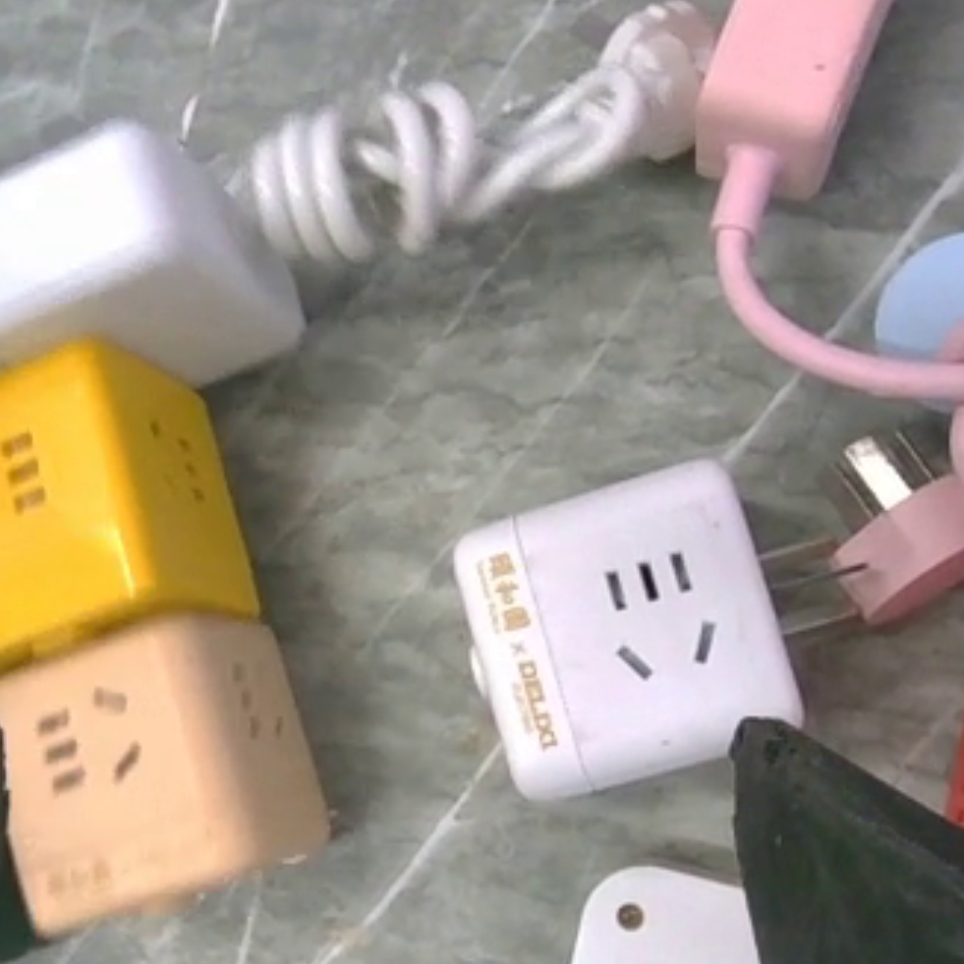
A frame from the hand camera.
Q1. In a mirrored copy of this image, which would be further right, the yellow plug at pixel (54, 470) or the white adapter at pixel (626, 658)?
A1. The yellow plug.

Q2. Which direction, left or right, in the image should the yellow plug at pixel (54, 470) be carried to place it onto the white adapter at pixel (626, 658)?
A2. Right.

